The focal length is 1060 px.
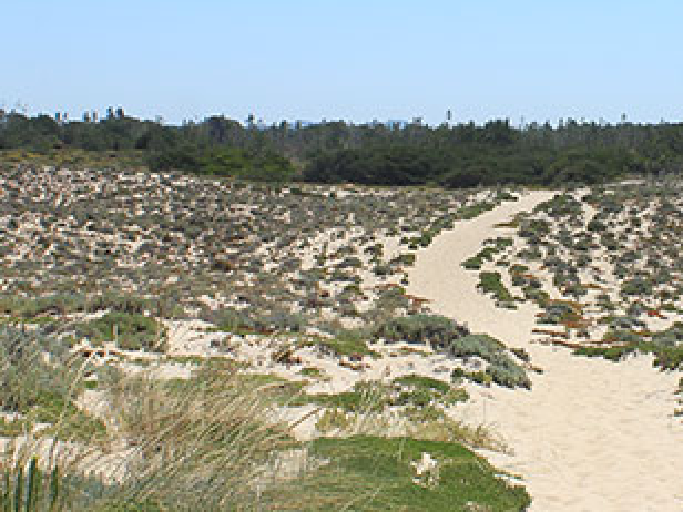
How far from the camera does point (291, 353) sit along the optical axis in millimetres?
14319

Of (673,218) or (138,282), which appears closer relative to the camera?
(138,282)

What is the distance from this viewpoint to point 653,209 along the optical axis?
40004mm

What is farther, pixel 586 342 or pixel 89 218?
pixel 89 218

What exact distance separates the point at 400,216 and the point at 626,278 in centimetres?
1398

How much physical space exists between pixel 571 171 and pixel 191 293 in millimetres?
33971

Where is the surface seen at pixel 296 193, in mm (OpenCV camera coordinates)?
(-1923, -2849, 49604)

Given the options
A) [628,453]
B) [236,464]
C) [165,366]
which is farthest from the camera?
[165,366]

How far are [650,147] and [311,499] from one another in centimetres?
7033

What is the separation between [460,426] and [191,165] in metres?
55.1

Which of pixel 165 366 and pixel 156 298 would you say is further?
pixel 156 298

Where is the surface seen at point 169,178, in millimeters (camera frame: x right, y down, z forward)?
(-7811, -3697, 52372)

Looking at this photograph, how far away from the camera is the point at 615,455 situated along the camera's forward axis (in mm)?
9877

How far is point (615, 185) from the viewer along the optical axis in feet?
153

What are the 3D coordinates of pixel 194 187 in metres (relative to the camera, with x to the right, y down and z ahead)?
(-6.34, -3.11, 49.48)

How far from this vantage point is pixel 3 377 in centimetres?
936

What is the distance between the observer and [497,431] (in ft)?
35.9

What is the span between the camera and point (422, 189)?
53579 mm

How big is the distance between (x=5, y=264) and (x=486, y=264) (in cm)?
1354

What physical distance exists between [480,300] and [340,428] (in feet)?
60.2

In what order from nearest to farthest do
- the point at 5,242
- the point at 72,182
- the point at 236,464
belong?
the point at 236,464, the point at 5,242, the point at 72,182

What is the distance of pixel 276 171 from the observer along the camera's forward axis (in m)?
61.4

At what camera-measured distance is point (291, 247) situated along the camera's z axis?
119 ft
